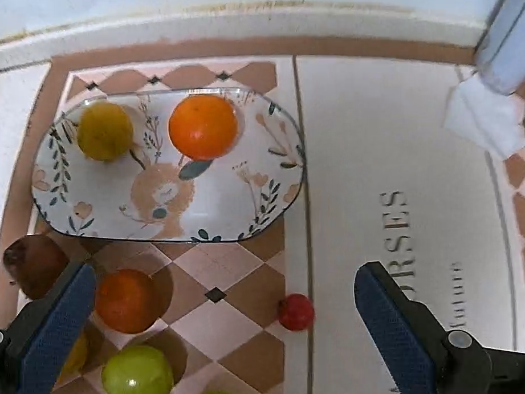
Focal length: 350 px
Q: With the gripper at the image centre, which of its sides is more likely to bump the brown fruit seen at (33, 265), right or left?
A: Left
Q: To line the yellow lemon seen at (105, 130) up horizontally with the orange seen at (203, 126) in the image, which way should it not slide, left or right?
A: Left
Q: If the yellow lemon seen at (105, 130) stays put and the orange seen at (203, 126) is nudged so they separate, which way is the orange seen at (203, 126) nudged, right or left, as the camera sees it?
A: Right
